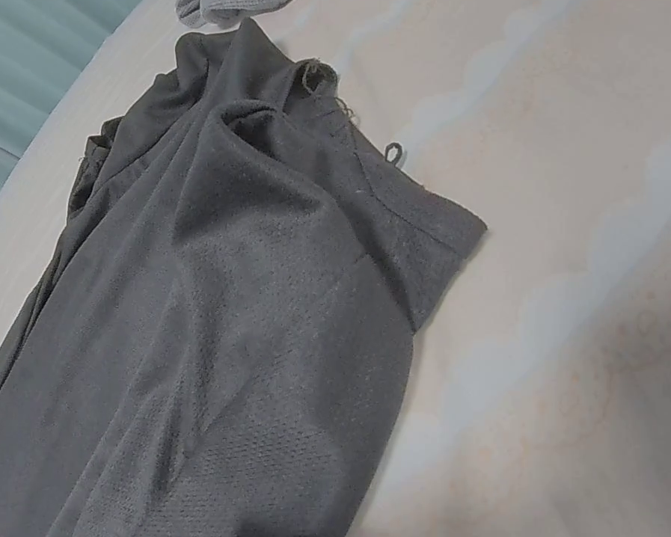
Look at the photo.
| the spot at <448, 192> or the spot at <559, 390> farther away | the spot at <448, 192> |
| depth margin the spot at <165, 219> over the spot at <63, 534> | 72 mm |
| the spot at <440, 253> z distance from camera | 115 mm |
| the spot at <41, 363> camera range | 208 mm |
